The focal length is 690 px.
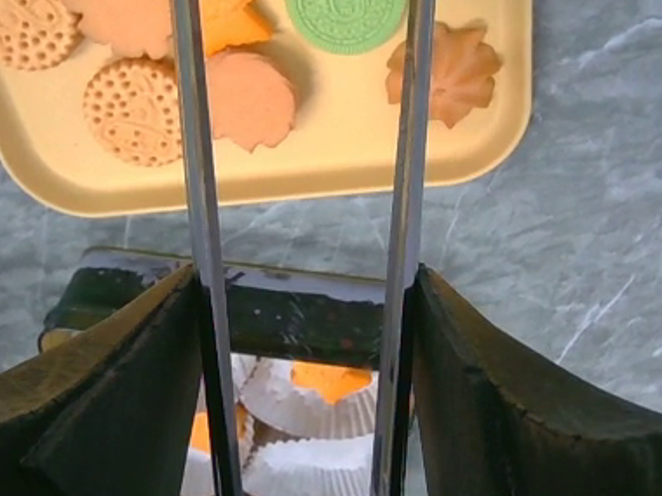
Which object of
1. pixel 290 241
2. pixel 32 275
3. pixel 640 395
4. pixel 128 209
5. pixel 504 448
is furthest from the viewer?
pixel 640 395

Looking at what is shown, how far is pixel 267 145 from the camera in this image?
272 millimetres

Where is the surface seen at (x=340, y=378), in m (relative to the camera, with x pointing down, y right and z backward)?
(0.066, 0.005, -0.355)

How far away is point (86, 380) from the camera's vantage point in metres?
0.09

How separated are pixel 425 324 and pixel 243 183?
0.638ft

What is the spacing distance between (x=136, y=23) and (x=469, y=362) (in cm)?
20.2

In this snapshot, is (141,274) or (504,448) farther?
(141,274)

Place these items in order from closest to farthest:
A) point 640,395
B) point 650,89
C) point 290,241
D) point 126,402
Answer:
1. point 126,402
2. point 650,89
3. point 290,241
4. point 640,395

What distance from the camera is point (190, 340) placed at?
131 millimetres

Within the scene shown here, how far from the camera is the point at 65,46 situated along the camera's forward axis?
255 mm

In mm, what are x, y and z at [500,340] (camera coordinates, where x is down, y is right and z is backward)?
(13, 25, -101)

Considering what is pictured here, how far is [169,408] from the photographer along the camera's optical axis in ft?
0.39

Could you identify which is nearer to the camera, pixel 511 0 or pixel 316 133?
pixel 511 0

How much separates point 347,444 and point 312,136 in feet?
0.67

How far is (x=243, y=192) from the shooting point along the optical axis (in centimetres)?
29.9

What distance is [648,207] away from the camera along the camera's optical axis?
0.30 m

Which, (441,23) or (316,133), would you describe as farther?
(316,133)

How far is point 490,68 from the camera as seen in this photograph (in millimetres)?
257

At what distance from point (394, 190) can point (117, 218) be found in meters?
0.19

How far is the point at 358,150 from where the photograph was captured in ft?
0.95

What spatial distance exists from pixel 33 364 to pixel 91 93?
0.653 ft

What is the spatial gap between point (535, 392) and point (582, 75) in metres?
0.22

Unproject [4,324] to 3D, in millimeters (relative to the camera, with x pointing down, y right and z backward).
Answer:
(41, -178, -375)
